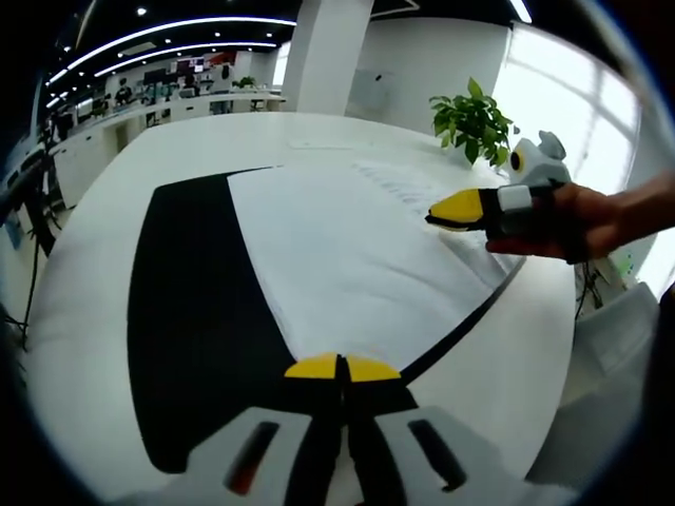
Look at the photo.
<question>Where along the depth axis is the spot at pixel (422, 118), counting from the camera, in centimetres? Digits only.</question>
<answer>232.4</answer>
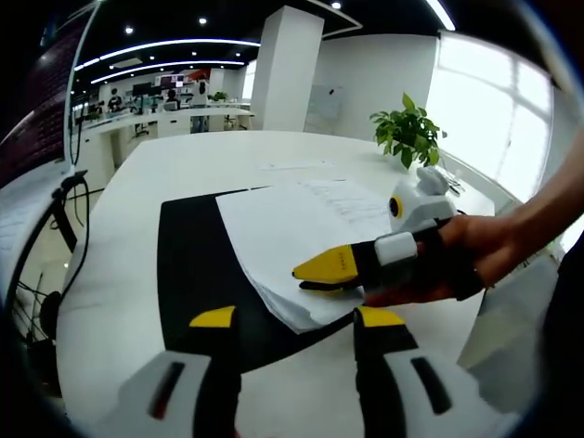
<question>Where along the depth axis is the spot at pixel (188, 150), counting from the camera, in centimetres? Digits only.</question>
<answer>60.0</answer>
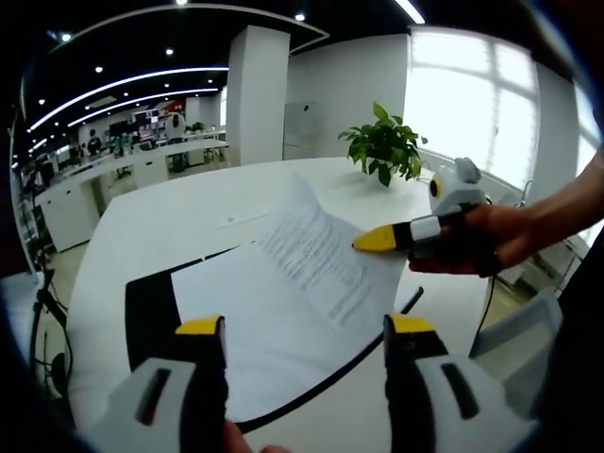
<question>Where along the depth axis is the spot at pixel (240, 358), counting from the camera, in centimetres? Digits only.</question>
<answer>20.1</answer>
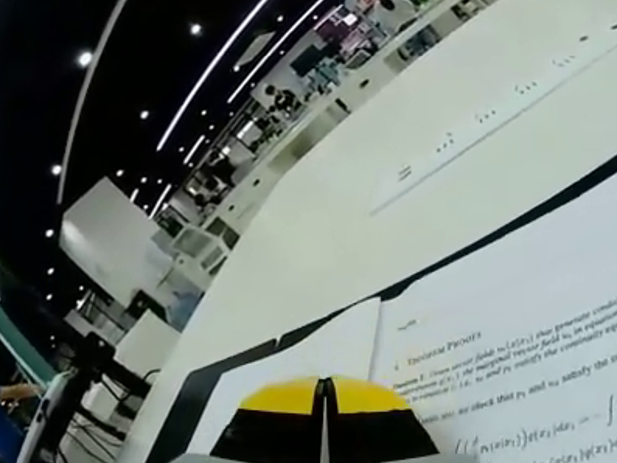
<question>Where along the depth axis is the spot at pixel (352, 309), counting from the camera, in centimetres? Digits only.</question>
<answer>18.2</answer>
